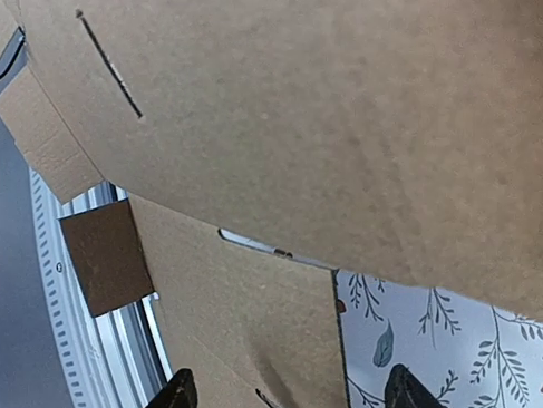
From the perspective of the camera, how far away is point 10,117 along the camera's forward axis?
209mm

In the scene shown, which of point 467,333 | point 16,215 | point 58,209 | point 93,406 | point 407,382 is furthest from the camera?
point 16,215

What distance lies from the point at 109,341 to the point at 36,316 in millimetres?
147

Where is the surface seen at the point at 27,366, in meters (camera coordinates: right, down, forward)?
(-0.310, 0.207, 0.385)

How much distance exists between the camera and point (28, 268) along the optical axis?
387 millimetres

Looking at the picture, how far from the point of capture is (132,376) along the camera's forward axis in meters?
0.29

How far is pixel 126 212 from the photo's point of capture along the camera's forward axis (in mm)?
186

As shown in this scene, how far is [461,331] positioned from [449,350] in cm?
1.2

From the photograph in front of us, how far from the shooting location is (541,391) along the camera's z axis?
0.15 meters

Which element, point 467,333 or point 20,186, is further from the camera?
point 20,186

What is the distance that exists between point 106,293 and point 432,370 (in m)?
0.18

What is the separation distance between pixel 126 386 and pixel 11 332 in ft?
0.83

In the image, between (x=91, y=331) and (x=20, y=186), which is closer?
(x=91, y=331)

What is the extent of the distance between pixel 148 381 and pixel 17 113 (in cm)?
23.0

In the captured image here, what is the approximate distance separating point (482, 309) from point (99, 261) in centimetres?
20.0

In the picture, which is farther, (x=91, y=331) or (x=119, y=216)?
(x=91, y=331)

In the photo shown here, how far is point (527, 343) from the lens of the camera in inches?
6.22

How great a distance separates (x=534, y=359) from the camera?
15.5 cm

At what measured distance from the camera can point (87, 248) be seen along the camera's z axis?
176mm

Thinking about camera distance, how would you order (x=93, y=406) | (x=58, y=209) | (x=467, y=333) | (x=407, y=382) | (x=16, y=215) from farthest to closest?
(x=16, y=215), (x=58, y=209), (x=93, y=406), (x=467, y=333), (x=407, y=382)

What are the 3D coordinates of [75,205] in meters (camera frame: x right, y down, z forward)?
(-0.196, 0.003, 0.347)

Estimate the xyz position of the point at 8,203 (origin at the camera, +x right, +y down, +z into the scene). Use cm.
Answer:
(-35.8, 0.2, 43.3)

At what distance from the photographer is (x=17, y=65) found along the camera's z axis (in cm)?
48.0
